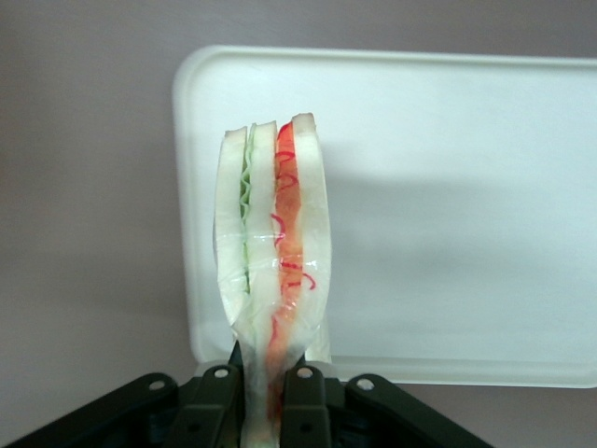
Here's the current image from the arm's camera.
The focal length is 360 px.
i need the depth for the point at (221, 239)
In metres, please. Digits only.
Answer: 0.128
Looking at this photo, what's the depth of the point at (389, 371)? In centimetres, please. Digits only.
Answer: 32.7
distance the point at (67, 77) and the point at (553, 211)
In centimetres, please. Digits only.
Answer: 37.5
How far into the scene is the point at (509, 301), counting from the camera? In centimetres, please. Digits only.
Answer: 30.5
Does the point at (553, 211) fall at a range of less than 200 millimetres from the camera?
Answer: no
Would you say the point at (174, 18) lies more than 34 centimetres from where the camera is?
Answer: no
